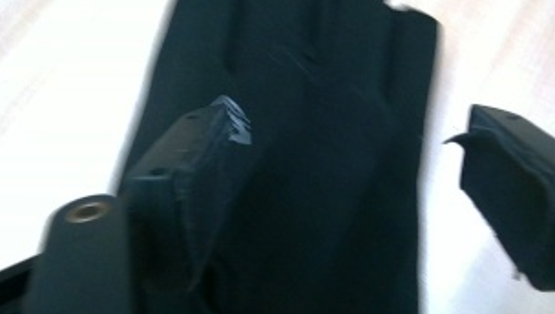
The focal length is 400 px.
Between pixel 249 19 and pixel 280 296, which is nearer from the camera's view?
pixel 280 296

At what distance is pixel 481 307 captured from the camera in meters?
0.14

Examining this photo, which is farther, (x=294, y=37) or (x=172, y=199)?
(x=294, y=37)

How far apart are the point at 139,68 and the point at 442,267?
0.14m

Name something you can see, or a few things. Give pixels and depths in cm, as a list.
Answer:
- glove (318,148): 14.9 cm

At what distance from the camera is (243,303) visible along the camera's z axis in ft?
0.41

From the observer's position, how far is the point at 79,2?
0.18 metres

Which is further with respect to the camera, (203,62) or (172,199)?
(203,62)

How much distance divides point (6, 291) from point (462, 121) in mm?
151

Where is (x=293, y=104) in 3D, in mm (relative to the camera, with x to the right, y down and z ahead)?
(7, -21, 157)

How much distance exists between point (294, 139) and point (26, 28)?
12.1cm

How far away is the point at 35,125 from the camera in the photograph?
0.16 metres

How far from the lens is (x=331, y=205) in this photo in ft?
0.46

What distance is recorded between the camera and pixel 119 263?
62mm

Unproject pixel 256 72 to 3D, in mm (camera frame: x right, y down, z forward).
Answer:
(-8, -35, 161)

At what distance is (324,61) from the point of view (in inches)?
6.34

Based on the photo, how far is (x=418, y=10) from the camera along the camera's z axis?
16.9 centimetres

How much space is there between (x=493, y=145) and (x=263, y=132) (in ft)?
0.28
